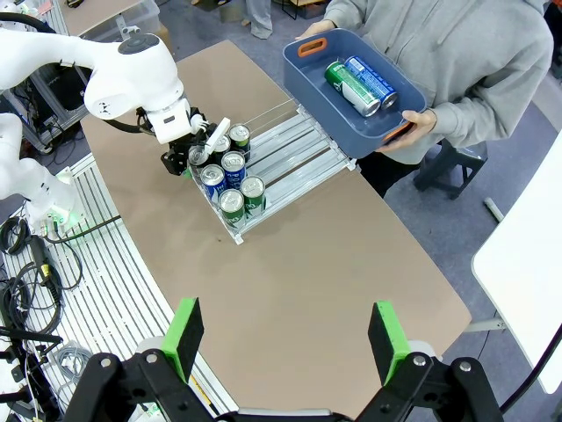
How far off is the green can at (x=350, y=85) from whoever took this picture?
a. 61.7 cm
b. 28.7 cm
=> a
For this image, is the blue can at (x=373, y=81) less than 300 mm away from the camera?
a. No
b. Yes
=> a
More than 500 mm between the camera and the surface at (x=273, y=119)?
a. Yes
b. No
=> a
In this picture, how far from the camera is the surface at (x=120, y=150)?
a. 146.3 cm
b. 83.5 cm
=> b
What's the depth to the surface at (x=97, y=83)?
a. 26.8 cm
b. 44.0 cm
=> b
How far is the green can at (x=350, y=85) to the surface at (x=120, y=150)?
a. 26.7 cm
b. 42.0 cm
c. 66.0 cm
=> c
